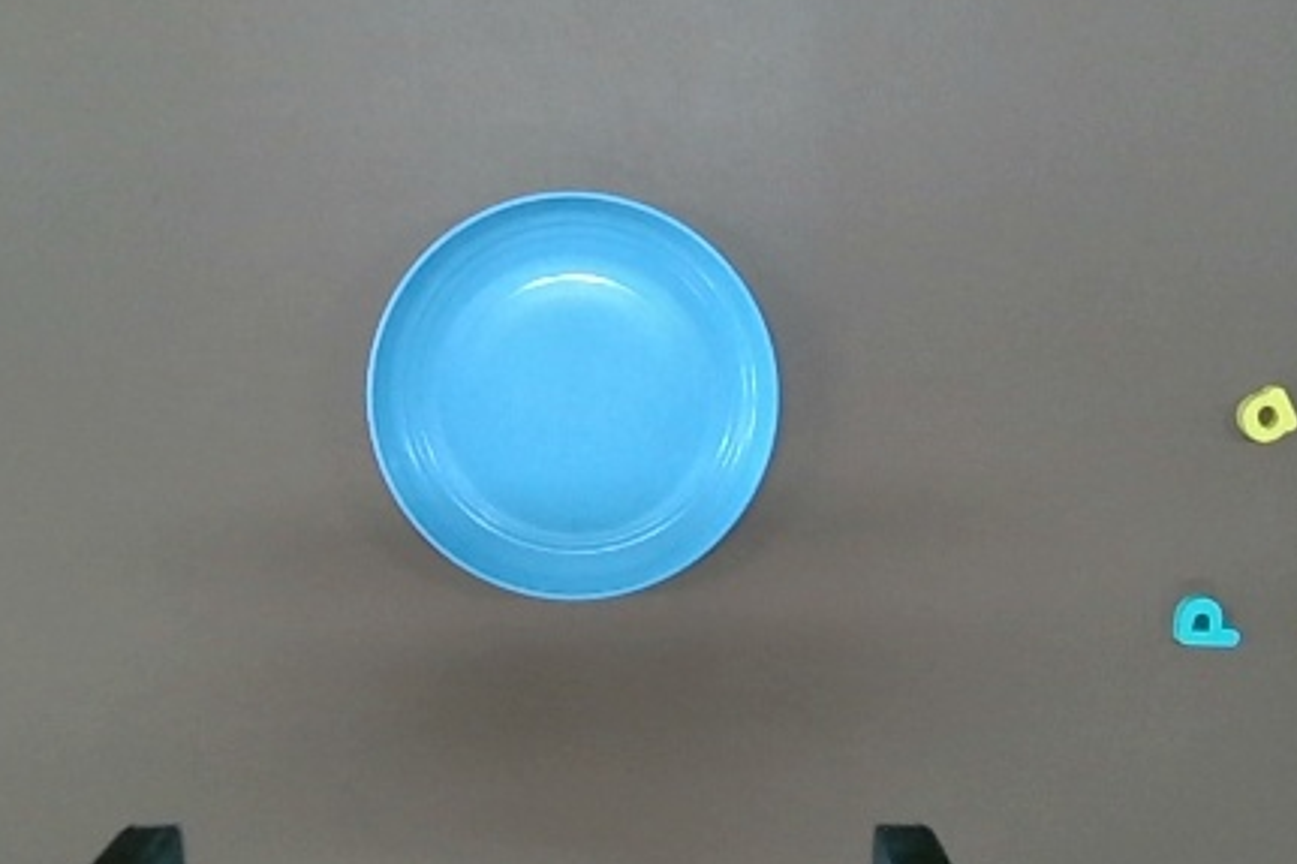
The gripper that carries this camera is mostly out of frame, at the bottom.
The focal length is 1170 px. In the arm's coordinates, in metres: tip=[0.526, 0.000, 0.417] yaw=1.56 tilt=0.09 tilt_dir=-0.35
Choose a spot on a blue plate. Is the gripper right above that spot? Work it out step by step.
Blue plate: at (573, 365)
Where the gripper would land: (609, 392)
Gap right in the image ≈ -0.017 m
Gap up in the image ≈ 0.013 m
Image right, in the arm's axes = (cos(yaw), sin(yaw)) = (cos(1.56), sin(1.56)) = (0.011, 1.000)
Image up, in the arm's axes = (-sin(yaw), cos(yaw)) = (-1.000, 0.011)
Move = gap right × image right + gap up × image up = -0.017 × (0.011, 1.000) + 0.013 × (-1.000, 0.011) = (-0.013, -0.017) m
New position = tip + move = (0.526, 0.000) + (-0.013, -0.017) = (0.513, -0.017) m
Length of the move = √((-0.013)² + (-0.017)²) = 0.021 m
Lined up (within 0.02 m)? 0.021 ≥ 0.02, so no
